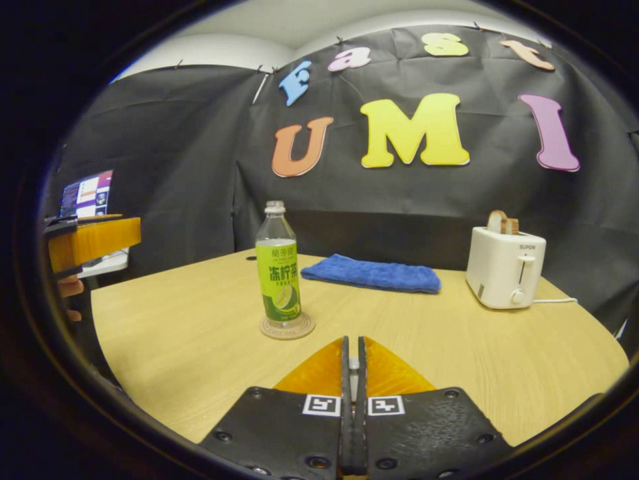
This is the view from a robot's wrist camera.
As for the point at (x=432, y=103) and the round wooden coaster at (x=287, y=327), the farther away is the point at (x=432, y=103).
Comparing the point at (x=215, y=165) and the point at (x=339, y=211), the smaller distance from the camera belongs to the point at (x=339, y=211).
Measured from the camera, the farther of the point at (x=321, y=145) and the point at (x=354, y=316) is the point at (x=321, y=145).
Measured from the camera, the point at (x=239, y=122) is 100 centimeters away.
